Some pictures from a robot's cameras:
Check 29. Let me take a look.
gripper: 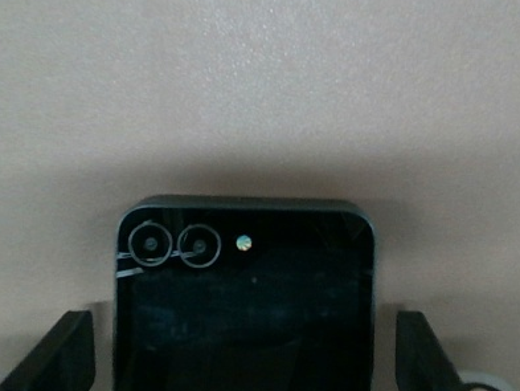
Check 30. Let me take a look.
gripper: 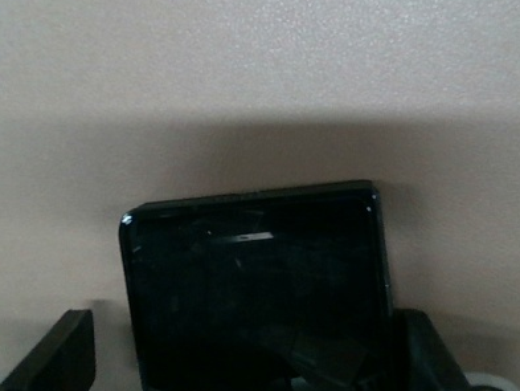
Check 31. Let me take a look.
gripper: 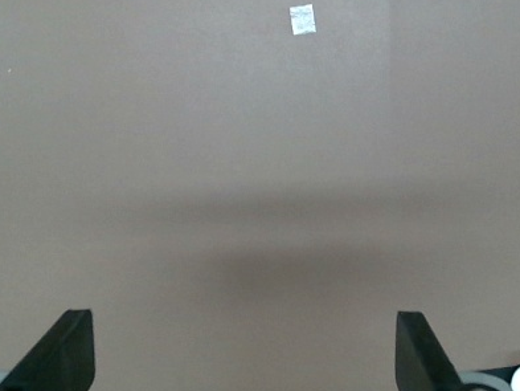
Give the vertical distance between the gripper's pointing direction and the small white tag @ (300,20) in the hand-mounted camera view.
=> 0.143 m up.
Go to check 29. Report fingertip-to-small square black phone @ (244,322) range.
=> 0.032 m.
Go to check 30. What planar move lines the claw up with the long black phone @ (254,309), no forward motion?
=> 0.004 m right, 0.019 m up.
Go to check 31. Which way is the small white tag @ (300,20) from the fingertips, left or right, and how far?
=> 0.034 m right.
